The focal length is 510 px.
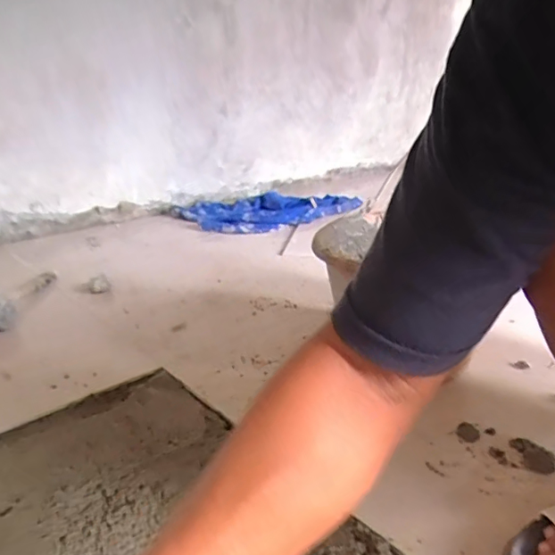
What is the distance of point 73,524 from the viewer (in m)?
0.504

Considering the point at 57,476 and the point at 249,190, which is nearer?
the point at 57,476

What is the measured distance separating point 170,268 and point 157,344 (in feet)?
1.389

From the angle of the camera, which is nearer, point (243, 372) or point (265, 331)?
point (243, 372)

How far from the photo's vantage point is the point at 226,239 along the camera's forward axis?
1447mm

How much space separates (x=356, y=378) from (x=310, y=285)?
788 mm

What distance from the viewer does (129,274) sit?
46.55 inches

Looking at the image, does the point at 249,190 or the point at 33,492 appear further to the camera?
the point at 249,190

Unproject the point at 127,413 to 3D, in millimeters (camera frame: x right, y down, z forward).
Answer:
(-196, 178, 669)

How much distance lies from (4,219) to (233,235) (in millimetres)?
669

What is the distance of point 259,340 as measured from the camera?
839 millimetres

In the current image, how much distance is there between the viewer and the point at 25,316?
0.989 metres

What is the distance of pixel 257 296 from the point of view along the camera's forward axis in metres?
1.030

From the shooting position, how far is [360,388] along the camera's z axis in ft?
0.922

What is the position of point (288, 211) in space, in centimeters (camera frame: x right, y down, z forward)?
(3.5, -20.5, 160.5)

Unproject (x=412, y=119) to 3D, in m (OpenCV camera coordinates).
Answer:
(0.652, -0.764, 2.472)

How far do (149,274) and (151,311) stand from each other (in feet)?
0.864

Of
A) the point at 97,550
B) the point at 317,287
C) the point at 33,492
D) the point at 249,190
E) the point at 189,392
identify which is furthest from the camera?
the point at 249,190

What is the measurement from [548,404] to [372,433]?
0.504 m

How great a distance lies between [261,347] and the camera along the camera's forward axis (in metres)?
0.816

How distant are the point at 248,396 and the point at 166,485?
17.2cm

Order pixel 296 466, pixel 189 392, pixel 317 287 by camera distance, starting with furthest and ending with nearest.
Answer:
pixel 317 287 → pixel 189 392 → pixel 296 466

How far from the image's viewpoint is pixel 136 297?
3.456 feet
